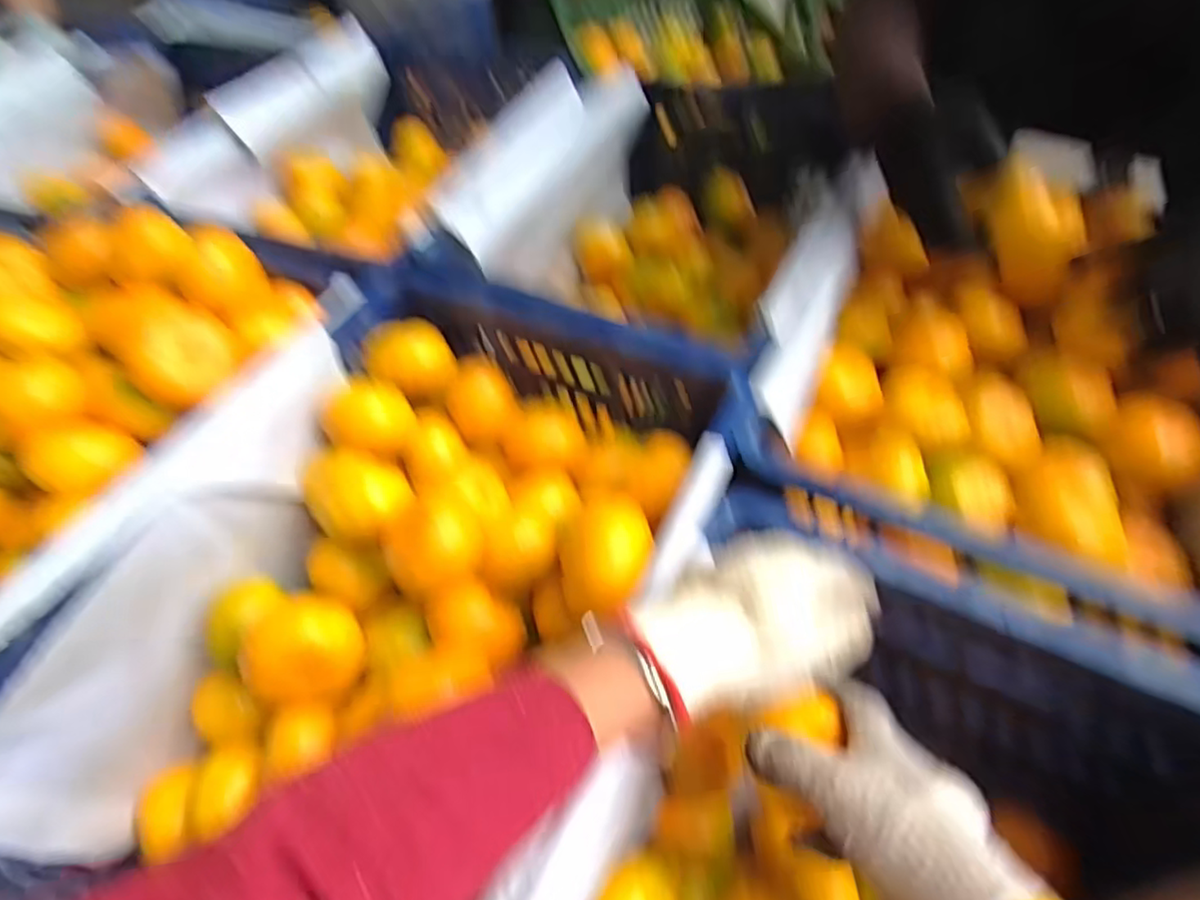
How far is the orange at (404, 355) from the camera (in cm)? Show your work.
Opposite edges: (362, 361), (457, 361)
True size: about 8.6 cm
Size in pixels = 457 - 362 = 95 px
Focal length: about 640 px
Distance from the camera = focal length * true size / size in pixels = 640 * 8.6 / 95 = 57.9 cm
